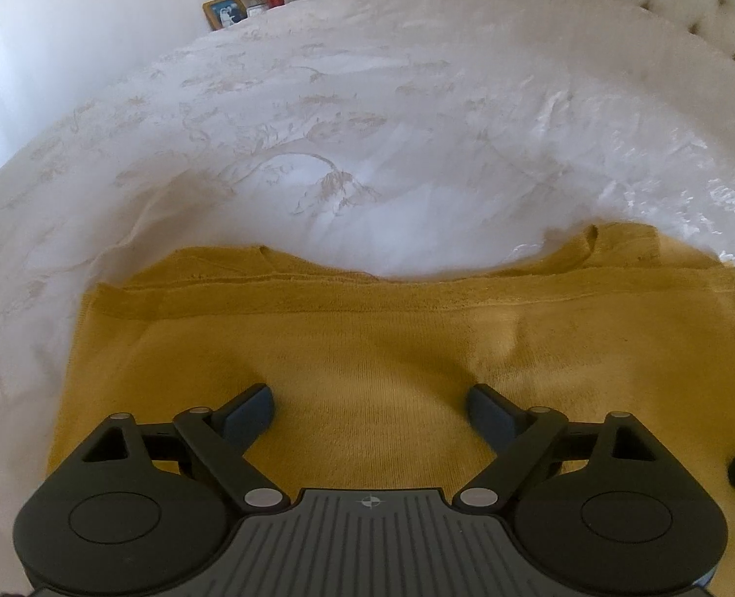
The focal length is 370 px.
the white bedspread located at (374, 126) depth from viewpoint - 28.5cm.
